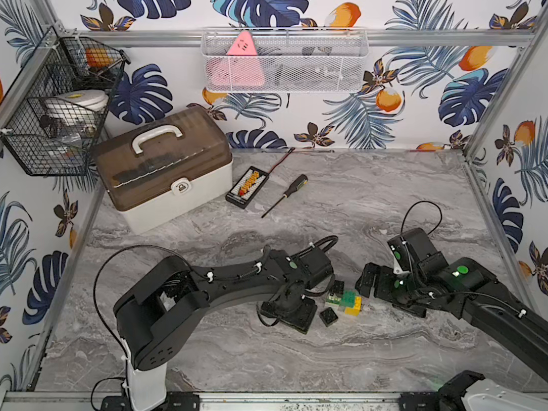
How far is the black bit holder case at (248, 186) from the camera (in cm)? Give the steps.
Actual span: about 13.9 cm
Endpoints: (233, 203), (262, 169)
Span in pixels = sqrt((262 - 233)^2 + (203 - 169)^2) = 45 px
Focal length: about 380 px
Distance = focal length * actual span / span in pixels = 380 * 13.9 / 45 = 117.4 cm
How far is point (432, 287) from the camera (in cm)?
57.3
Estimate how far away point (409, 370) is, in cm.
82.0
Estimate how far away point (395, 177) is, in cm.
117.1
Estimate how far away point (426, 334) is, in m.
0.86
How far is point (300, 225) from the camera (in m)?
1.05
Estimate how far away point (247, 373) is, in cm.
81.4
